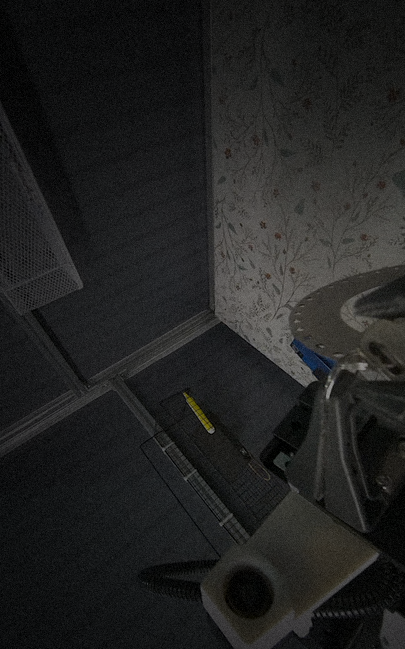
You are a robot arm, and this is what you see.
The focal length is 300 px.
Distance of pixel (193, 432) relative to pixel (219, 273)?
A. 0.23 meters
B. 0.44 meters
B.
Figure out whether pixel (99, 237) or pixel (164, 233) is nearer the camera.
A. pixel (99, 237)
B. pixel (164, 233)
A.
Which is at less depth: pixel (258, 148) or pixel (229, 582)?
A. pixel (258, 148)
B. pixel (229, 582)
B.
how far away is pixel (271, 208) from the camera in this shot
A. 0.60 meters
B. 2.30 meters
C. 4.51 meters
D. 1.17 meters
A.
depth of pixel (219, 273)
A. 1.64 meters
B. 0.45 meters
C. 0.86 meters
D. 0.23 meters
C.
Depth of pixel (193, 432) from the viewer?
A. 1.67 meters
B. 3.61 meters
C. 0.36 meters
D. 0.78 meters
D.
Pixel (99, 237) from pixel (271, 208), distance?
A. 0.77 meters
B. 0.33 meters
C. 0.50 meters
B.
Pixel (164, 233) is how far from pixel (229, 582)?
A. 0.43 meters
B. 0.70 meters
B.
